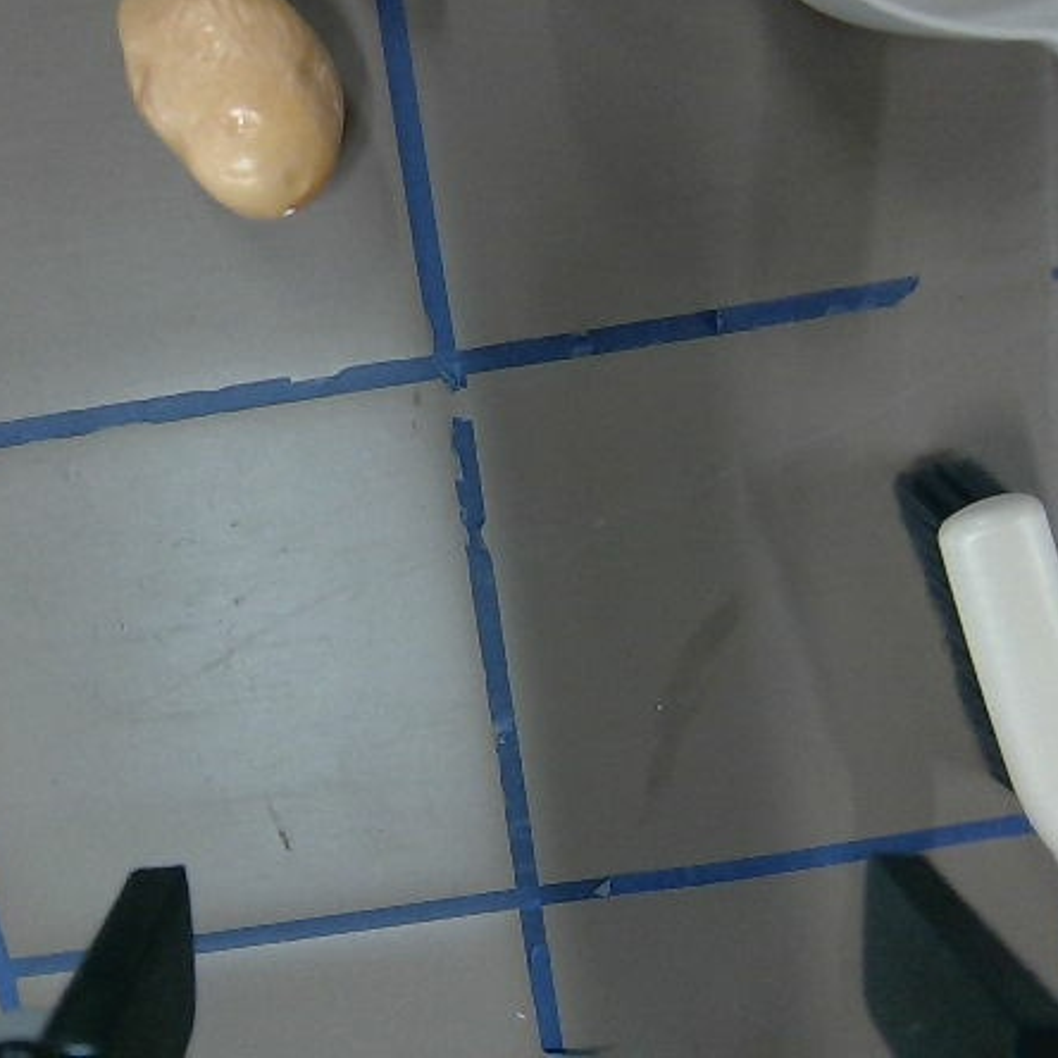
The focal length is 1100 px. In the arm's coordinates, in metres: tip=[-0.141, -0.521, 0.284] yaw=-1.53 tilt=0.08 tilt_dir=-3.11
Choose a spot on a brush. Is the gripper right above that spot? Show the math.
Brush: at (982, 539)
Spot straight below the gripper: (471, 493)
Error right in the image ≈ 0.184 m
Error up in the image ≈ -0.012 m
Image right, in the arm's axes = (cos(yaw), sin(yaw)) = (cos(-1.53), sin(-1.53)) = (0.041, -0.999)
Image up, in the arm's axes = (-sin(yaw), cos(yaw)) = (0.999, 0.041)
Move = error right · image right + error up · image up = 0.184 · (0.041, -0.999) + (-0.012) · (0.999, 0.041) = (-0.004, -0.184) m
Goal = tip + move = (-0.141, -0.521) + (-0.004, -0.184) = (-0.145, -0.705) m
Distance to move = √((-0.004)² + (-0.184)²) = 0.184 m
Lined up (within 0.02 m)? 0.184 ≥ 0.02, so no
